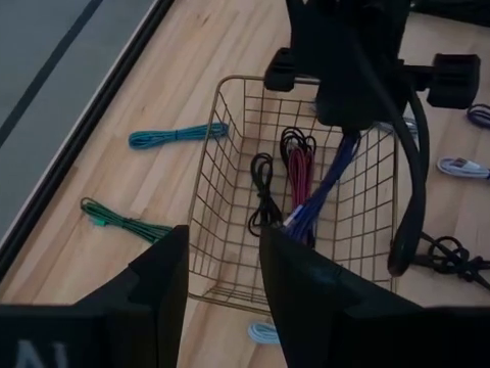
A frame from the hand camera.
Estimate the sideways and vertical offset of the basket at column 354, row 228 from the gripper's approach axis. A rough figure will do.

right 21 centimetres, down 16 centimetres

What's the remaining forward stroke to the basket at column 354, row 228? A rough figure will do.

about 32 centimetres

